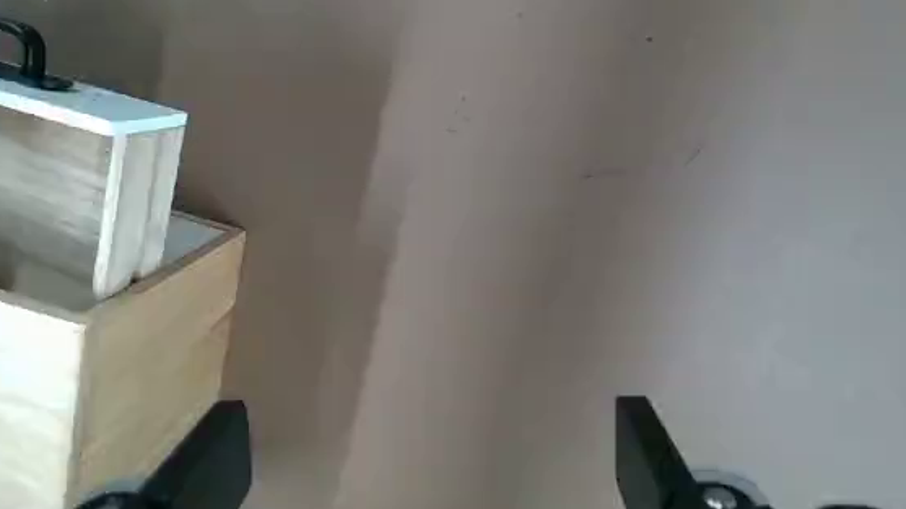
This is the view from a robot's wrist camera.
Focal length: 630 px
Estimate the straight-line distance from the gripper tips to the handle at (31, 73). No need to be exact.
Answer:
15 inches
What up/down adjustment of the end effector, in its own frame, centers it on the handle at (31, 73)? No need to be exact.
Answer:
up: 4 inches
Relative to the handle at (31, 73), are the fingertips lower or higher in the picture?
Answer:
lower
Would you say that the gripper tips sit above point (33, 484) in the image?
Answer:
yes
